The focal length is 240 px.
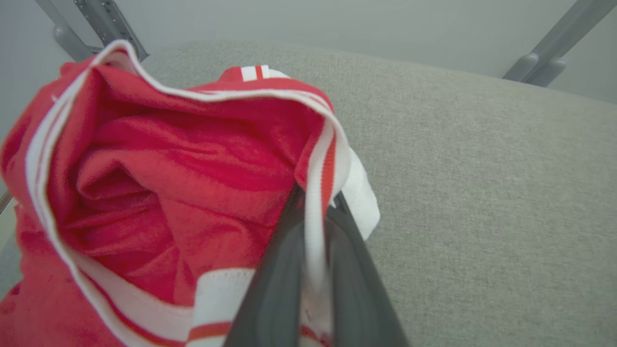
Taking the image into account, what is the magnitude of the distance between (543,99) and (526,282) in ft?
0.674

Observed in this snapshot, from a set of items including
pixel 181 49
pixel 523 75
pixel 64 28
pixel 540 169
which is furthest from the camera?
pixel 523 75

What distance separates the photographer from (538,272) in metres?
0.144

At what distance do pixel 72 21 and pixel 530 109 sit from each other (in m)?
0.835

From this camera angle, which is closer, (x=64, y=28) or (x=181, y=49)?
(x=181, y=49)

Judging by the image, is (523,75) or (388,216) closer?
(388,216)

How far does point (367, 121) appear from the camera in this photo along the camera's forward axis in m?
0.202

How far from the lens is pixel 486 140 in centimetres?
19.7

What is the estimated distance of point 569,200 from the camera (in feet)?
0.560

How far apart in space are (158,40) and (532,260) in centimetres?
80.9

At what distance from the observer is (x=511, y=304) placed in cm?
13.5

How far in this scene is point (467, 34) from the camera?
0.476 m

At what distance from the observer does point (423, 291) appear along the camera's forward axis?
0.138 meters

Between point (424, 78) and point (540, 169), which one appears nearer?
point (540, 169)

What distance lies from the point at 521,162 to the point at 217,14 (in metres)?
0.611

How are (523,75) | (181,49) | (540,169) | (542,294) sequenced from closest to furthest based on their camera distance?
(542,294)
(540,169)
(181,49)
(523,75)

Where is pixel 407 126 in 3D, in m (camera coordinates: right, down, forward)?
(0.085, -0.033, 0.200)

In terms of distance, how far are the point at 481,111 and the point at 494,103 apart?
0.076ft

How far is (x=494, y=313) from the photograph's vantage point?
0.133 m

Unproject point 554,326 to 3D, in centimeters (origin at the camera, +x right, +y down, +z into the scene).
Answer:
(14.7, 9.6, 12.9)

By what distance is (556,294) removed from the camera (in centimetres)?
13.8

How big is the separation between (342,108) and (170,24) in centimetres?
58.8

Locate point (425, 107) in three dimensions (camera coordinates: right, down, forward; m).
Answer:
(0.108, -0.054, 0.215)
